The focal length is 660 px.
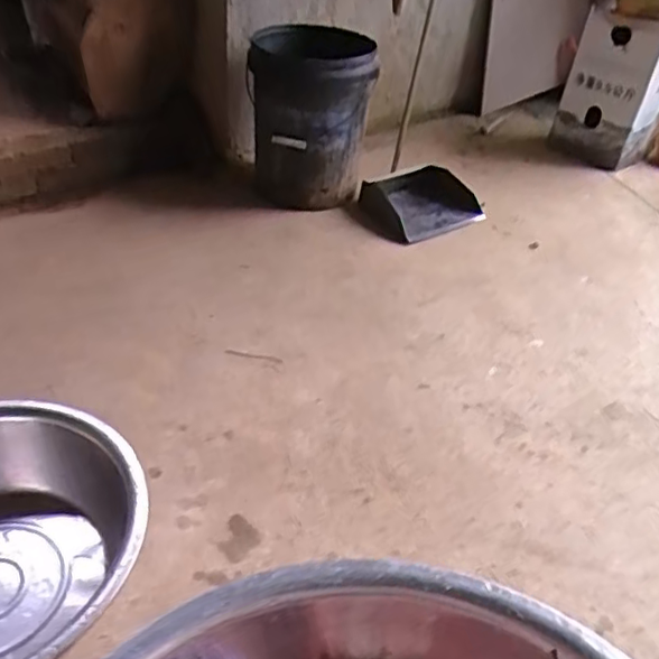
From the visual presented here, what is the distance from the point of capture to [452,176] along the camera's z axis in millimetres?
1983

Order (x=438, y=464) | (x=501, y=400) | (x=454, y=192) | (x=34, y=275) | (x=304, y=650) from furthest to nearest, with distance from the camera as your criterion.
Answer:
(x=454, y=192) → (x=34, y=275) → (x=501, y=400) → (x=438, y=464) → (x=304, y=650)

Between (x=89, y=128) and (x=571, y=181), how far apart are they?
151.1 centimetres

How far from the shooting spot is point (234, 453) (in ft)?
3.510

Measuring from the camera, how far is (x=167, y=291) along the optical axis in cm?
140.4

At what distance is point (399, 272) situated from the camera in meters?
1.561

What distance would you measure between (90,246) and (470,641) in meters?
1.177

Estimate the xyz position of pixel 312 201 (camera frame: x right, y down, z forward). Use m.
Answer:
(-0.046, -0.343, 1.774)

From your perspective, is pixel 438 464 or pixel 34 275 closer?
pixel 438 464

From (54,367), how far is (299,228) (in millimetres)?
693

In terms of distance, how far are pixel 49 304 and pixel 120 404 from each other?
328mm

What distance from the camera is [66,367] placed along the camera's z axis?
47.35 inches

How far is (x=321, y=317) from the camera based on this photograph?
137.5 centimetres

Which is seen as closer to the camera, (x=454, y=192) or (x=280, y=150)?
(x=280, y=150)

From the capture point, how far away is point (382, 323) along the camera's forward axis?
4.531 ft

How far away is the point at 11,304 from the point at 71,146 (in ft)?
2.190

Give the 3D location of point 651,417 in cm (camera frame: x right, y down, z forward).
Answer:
(59.2, 16.2, 121.9)

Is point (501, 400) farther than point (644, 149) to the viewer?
No

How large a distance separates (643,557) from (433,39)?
2.020 meters

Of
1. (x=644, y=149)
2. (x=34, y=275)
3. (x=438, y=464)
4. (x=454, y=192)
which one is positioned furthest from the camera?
(x=644, y=149)

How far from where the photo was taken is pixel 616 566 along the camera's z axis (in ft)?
3.105

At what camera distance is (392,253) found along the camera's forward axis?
5.443ft

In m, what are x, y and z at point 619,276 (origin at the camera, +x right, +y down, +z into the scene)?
(0.724, -0.133, 1.657)
